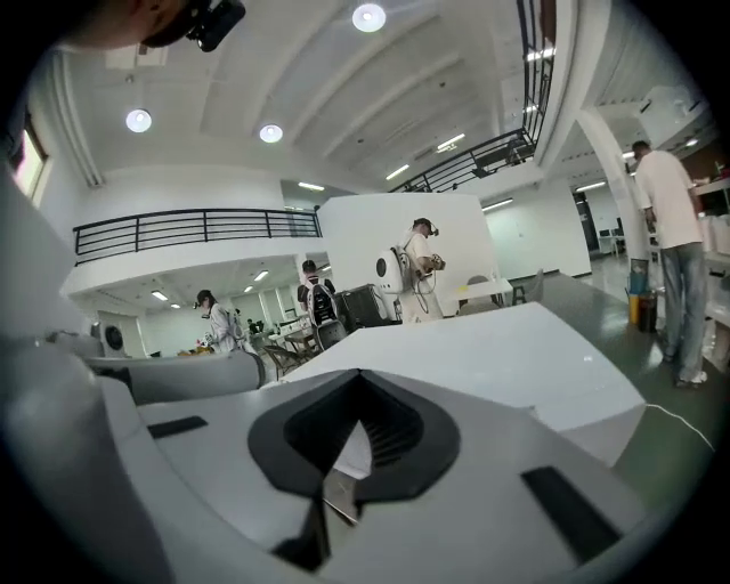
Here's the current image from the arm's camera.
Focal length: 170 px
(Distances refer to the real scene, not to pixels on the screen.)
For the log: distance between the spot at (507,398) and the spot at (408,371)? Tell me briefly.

About 12.5 cm.

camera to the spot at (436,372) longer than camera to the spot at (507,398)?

yep

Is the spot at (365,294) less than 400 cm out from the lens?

yep

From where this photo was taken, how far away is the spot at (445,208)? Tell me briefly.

Somewhere near 257.3 cm.

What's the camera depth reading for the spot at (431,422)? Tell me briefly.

Depth: 5.3 cm.

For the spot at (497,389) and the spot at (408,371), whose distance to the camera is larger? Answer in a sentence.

That would be the spot at (408,371).

